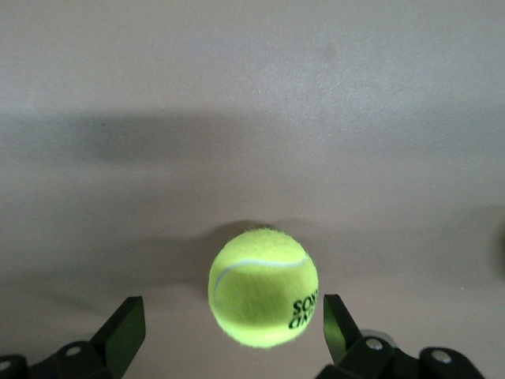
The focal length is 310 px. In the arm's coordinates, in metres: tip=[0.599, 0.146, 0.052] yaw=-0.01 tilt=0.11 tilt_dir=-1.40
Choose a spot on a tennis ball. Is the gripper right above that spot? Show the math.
Tennis ball: pixel (263, 286)
Going straight down, the gripper lands at: (234, 301)
Error right in the picture ≈ 0.015 m
Error up in the picture ≈ 0.015 m
Picture right, in the arm's axes = (cos(yaw), sin(yaw)) = (cos(-0.01), sin(-0.01)) = (1.000, -0.010)
Picture up, in the arm's axes = (-sin(yaw), cos(yaw)) = (0.010, 1.000)
Move = error right × picture right + error up × picture up = 0.015 × (1.000, -0.010) + 0.015 × (0.010, 1.000) = (0.015, 0.015) m
Target = tip + move = (0.599, 0.146) + (0.015, 0.015) = (0.614, 0.161) m
Length of the move = √(0.015² + 0.015²) = 0.021 m
Lined up (within 0.02 m)? 0.021 ≥ 0.02, so no
